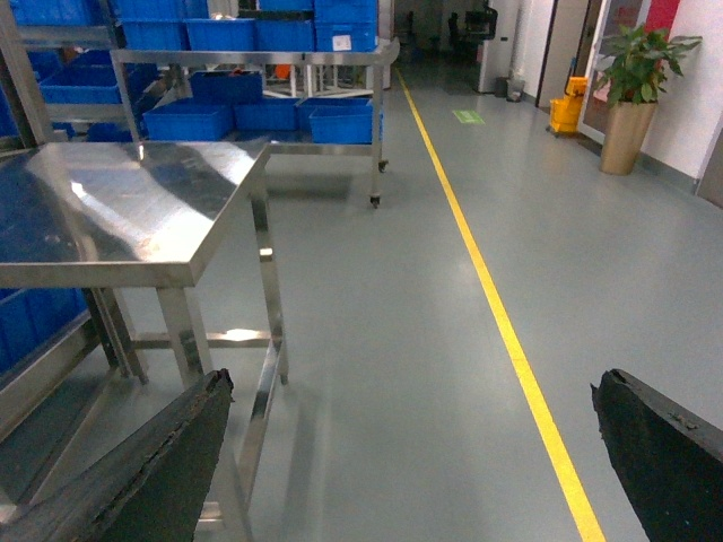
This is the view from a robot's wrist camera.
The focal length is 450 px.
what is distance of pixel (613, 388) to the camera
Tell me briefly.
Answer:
0.095 meters from the camera.
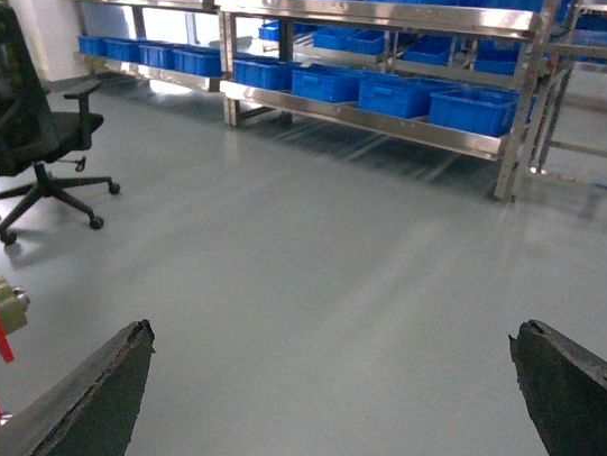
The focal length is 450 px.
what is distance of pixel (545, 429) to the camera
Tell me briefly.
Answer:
0.091 meters from the camera.
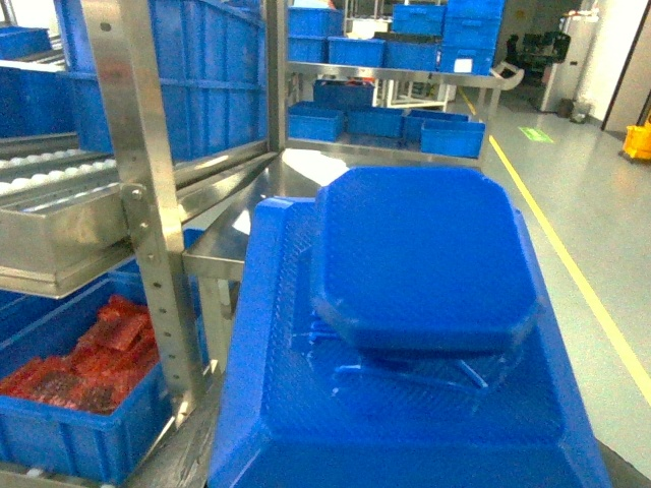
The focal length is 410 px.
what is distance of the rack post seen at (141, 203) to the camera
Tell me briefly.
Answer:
0.559 meters from the camera.
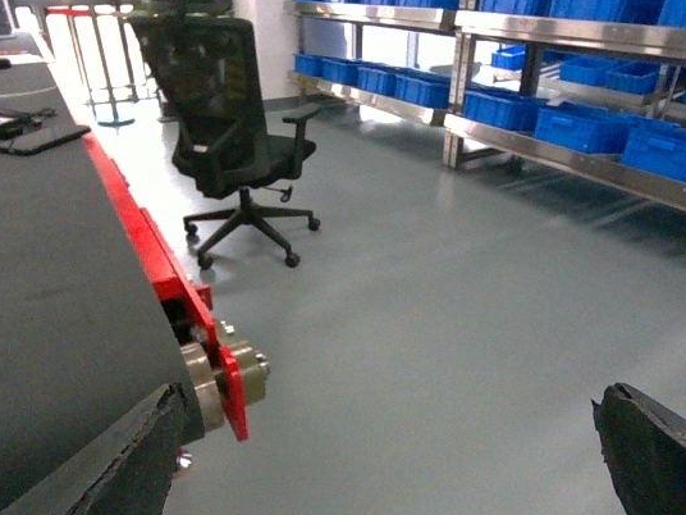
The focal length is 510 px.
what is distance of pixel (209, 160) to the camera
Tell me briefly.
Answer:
1.953 meters from the camera.
